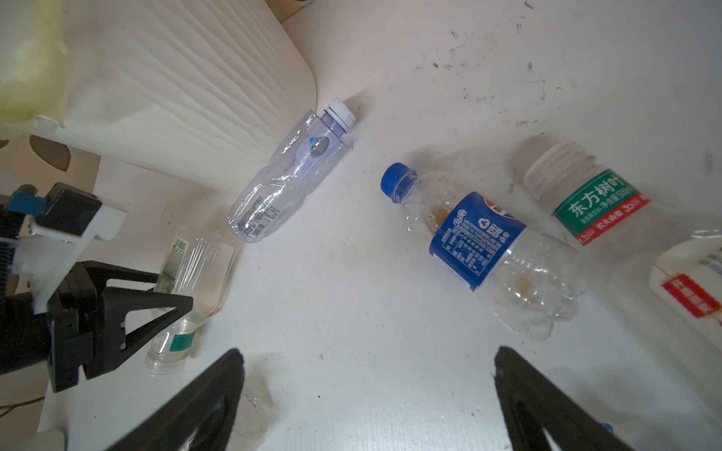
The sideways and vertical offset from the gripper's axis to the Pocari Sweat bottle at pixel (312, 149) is 6.0 cm to the left and 3.2 cm up.
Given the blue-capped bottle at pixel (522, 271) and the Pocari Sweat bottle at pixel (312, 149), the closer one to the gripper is the blue-capped bottle.
